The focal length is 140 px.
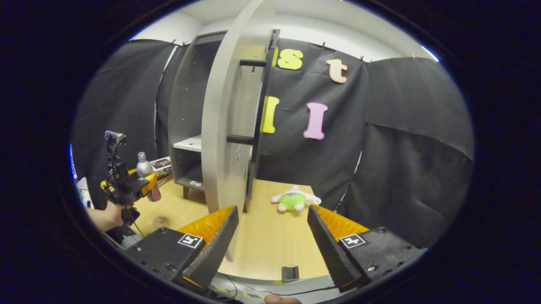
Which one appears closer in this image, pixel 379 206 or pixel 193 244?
pixel 193 244

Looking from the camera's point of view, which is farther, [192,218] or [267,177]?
[267,177]

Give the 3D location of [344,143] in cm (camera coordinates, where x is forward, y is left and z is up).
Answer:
(96.2, -57.7, 10.3)

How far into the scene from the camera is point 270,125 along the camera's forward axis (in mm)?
995

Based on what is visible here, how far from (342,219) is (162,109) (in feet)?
4.108

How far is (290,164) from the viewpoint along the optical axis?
1.049m

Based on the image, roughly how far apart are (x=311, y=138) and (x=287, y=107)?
319 mm

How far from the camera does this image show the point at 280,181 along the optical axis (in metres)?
1.097

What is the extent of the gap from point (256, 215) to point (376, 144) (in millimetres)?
986

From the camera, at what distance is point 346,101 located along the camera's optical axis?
880 millimetres

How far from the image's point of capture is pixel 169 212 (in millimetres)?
438

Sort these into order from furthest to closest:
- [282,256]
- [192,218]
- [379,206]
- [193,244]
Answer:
[379,206]
[192,218]
[282,256]
[193,244]

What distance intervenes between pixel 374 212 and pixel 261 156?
3.424 ft

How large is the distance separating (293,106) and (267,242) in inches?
38.07

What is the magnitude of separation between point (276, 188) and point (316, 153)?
0.448m

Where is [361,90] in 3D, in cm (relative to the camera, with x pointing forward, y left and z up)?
(83.1, -76.1, 61.5)

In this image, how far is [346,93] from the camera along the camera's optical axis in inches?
33.87

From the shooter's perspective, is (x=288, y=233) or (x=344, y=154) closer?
(x=288, y=233)

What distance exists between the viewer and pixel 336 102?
2.940 ft

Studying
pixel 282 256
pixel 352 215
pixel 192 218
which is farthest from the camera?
pixel 352 215

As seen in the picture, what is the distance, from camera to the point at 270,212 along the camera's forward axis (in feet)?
1.991

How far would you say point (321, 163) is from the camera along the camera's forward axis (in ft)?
3.352

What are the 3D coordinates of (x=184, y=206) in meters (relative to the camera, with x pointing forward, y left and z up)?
(0.513, 0.415, -0.278)
